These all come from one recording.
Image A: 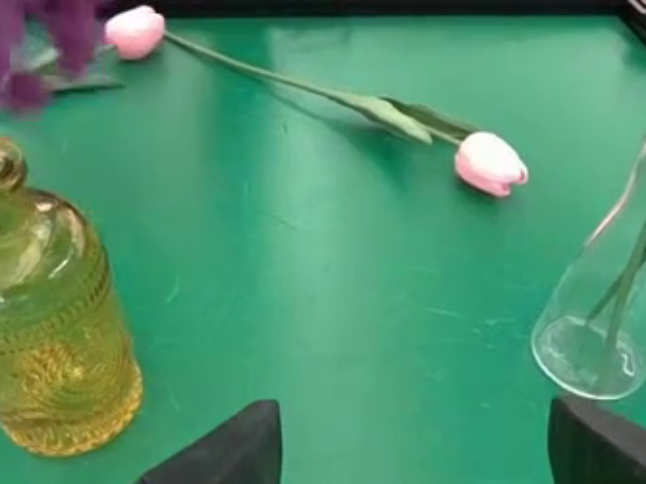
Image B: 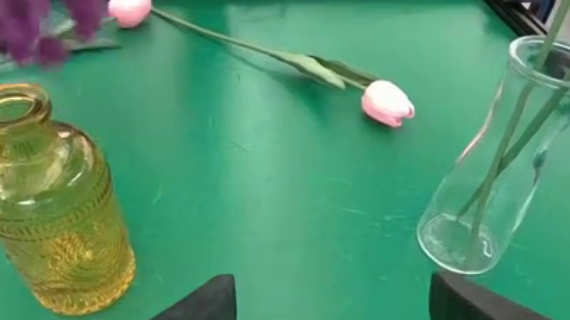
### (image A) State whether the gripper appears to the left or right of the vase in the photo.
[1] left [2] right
2

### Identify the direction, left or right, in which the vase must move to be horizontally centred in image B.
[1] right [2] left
1

